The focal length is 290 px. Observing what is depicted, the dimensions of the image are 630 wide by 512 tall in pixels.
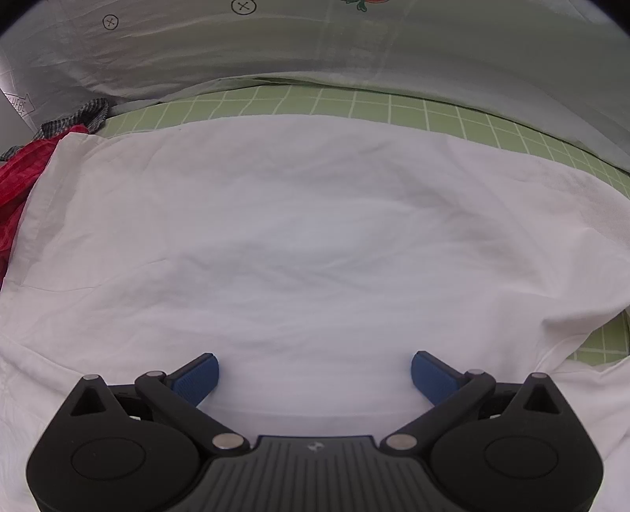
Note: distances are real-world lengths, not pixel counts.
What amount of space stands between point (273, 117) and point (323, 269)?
17.3 centimetres

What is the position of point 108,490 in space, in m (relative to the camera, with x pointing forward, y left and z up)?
(0.035, 0.041, -0.040)

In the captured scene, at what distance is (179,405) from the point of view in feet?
0.24

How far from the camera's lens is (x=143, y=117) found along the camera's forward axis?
0.941ft

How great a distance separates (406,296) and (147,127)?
0.34m

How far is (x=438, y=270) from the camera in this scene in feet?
0.55

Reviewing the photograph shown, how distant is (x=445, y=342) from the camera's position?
149 mm

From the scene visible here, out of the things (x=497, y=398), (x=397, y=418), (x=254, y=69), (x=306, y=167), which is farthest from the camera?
(x=254, y=69)

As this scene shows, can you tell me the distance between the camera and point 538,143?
218mm

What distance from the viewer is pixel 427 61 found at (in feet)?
0.71

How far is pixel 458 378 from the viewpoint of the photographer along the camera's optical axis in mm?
95

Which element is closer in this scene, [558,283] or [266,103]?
[558,283]

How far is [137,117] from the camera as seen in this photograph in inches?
11.39

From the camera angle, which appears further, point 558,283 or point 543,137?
point 543,137

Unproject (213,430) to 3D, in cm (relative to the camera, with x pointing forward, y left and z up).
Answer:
(6.4, 2.6, -3.7)

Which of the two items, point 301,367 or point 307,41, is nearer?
point 301,367

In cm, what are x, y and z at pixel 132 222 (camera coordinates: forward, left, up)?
(21.0, 15.5, 5.2)

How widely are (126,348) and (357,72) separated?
32.7cm

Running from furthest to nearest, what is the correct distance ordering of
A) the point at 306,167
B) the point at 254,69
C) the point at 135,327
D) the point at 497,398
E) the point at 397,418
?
the point at 254,69 → the point at 306,167 → the point at 135,327 → the point at 397,418 → the point at 497,398

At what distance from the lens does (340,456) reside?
5.5cm

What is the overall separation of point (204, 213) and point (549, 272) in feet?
0.84

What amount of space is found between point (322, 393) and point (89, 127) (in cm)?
47.7

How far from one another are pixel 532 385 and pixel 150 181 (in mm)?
302
